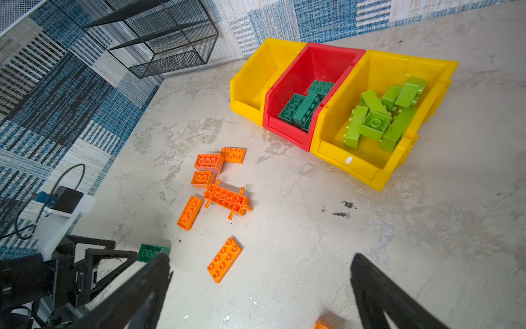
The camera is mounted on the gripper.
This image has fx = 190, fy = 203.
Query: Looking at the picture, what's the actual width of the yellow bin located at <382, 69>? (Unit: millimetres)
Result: 122 mm.
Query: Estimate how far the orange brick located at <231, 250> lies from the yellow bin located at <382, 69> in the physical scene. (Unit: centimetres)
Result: 38.2 cm.
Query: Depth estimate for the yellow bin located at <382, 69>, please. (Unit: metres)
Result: 0.306 m.
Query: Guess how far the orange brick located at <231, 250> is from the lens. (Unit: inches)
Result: 12.5 in.
